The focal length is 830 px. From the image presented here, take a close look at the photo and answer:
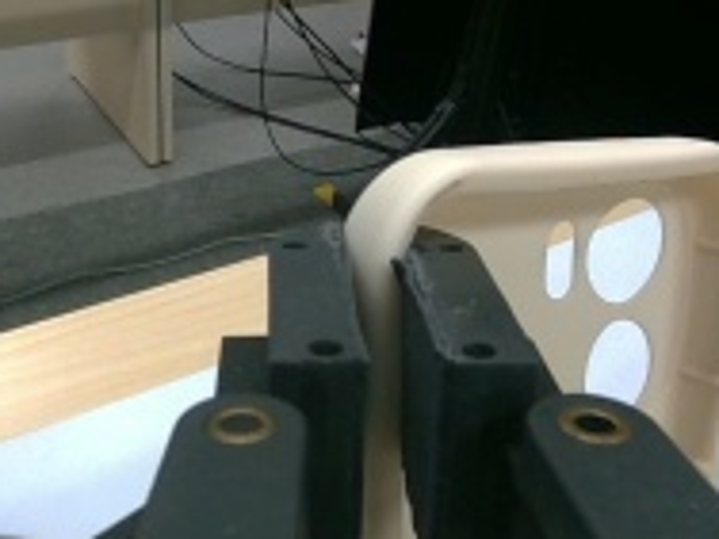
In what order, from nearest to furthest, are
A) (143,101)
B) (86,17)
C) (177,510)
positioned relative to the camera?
(177,510)
(86,17)
(143,101)

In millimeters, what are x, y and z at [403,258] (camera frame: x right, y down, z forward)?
(5, -2, 106)

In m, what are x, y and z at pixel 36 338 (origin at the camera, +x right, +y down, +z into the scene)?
(-0.185, 0.039, 0.462)

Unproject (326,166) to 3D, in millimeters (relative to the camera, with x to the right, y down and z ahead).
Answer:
(-79, -241, 1921)

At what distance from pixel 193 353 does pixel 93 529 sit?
0.444 feet

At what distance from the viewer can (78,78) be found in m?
2.109

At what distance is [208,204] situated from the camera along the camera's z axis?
174.7 cm

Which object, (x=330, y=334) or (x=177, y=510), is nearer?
(x=177, y=510)

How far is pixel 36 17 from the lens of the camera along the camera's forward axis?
4.961 feet

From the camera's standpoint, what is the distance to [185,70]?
225.3 centimetres

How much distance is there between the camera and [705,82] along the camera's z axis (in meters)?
1.246

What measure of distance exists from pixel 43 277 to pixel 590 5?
107.0 cm

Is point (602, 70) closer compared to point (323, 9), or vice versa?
point (602, 70)

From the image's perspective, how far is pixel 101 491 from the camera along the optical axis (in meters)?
0.362

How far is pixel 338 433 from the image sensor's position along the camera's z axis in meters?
0.083

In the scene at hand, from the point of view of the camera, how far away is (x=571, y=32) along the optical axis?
141.9 cm

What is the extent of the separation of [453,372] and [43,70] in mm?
2344

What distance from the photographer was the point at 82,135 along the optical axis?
1931mm

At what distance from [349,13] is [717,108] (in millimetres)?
976

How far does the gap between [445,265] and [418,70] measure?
1547mm

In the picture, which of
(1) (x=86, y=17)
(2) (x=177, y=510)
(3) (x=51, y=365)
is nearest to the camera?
(2) (x=177, y=510)

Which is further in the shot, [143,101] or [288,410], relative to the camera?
[143,101]

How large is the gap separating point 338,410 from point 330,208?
1718mm
